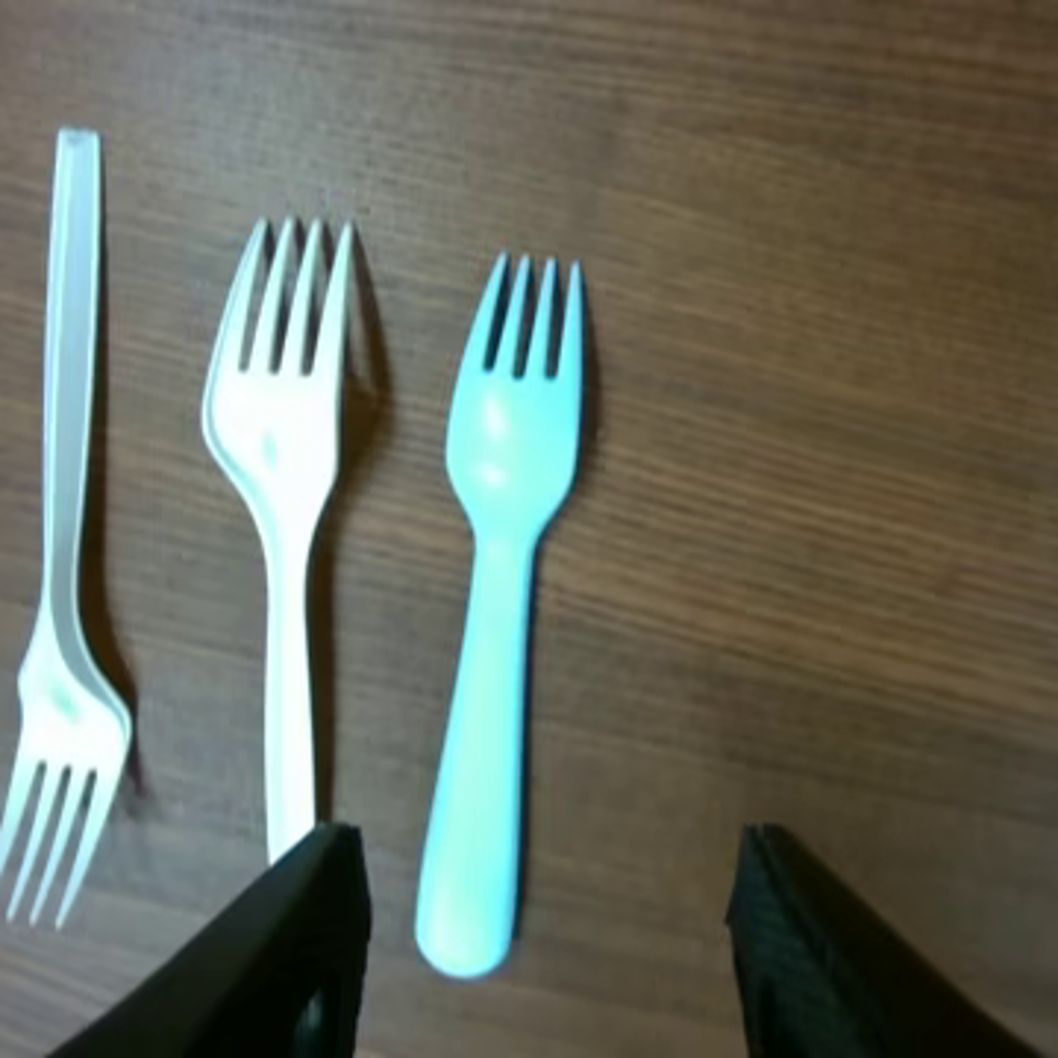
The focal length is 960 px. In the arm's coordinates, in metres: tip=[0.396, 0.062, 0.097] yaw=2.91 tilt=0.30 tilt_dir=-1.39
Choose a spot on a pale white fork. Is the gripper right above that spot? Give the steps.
Pale white fork: pixel (274, 392)
Going straight down, the gripper lands at: (617, 599)
Offset right in the image ≈ -0.066 m
Offset up in the image ≈ 0.042 m
Image right, in the arm's axes = (cos(yaw), sin(yaw)) = (cos(2.91), sin(2.91)) = (-0.973, 0.230)
Image up, in the arm's axes = (-sin(yaw), cos(yaw)) = (-0.230, -0.973)
Move = offset right * image right + offset up * image up = -0.066 * (-0.973, 0.230) + 0.042 * (-0.230, -0.973) = (0.055, -0.056) m
New position = tip + move = (0.396, 0.062) + (0.055, -0.056) = (0.451, 0.006) m
Length of the move = sqrt(0.055^2 + (-0.056)^2) = 0.078 m
Lined up (within 0.02 m)? 0.078 >= 0.02, so no
